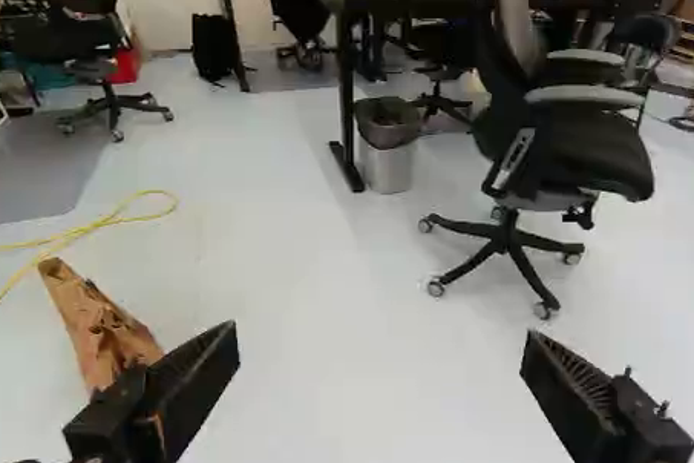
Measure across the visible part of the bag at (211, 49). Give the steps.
Real size ≈ 34.9 cm
Edge pixels: (193, 49), (236, 49)
Size in the image = 236 - 193 = 43 px
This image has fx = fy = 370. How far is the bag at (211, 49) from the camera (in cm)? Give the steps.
Distance from the camera = focal length · real size / size in the image = 370 · 34.9 / 43 = 300.3 cm
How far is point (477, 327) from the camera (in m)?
1.233
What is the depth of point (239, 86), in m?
3.099
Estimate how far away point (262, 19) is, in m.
3.725
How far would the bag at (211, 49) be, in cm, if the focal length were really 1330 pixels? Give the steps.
Distance from the camera = focal length · real size / size in the image = 1330 · 34.9 / 43 = 1079.5 cm
